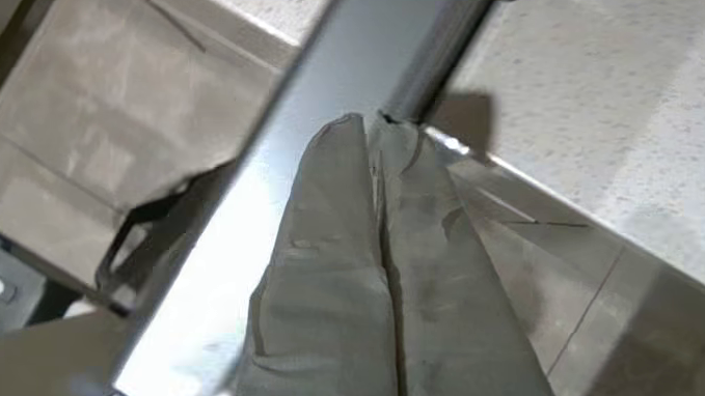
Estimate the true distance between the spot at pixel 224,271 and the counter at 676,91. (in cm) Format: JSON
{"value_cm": 36.7}

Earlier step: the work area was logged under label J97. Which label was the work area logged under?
Label J97

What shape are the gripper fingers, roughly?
Tapered

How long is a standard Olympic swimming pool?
A standard Olympic swimming pool is 50 metres long.

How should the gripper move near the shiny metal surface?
Slowly, without scraping it.

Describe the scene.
Two grey, fabric-like gripper fingers point at a shiny metal surface that runs diagonally across the view. Beige tiled flooring is visible below, and a pale speckled surface is at the upper right. A dark object and some grey items are at the left.

